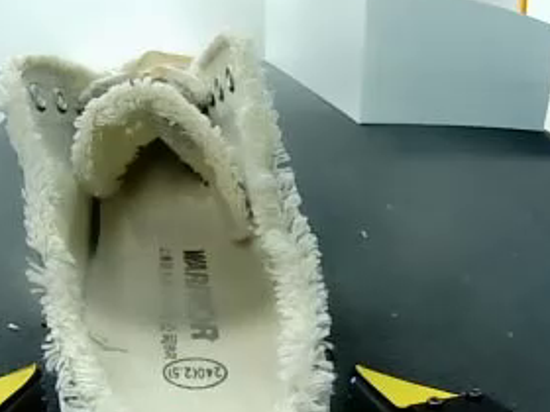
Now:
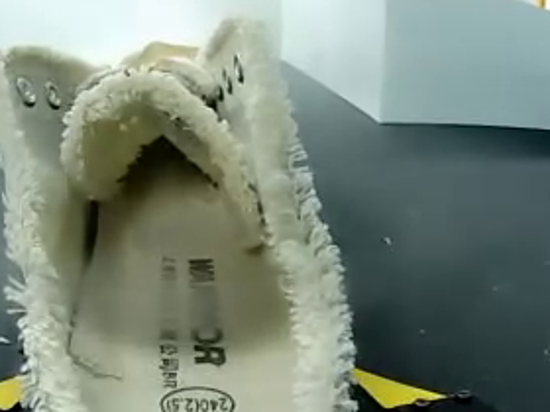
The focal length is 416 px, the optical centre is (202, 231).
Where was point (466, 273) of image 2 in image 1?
[439, 263]
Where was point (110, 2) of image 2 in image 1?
[97, 3]
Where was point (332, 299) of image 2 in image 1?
[311, 278]
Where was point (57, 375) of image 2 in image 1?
[78, 343]
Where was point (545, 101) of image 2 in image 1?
[522, 103]
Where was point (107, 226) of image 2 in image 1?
[108, 220]
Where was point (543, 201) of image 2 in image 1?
[516, 197]
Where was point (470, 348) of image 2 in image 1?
[442, 329]
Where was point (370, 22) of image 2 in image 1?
[352, 28]
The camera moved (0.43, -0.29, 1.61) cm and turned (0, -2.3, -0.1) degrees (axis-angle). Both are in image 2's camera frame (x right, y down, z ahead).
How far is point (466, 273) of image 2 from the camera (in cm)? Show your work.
Match in image 1: (439, 263)
Lens distortion: too large to triangulate
Estimated depth ≈ 16.3 cm
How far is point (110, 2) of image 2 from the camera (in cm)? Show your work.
Match in image 1: (97, 3)
Lens distortion: too large to triangulate
Estimated depth ≈ 129.9 cm
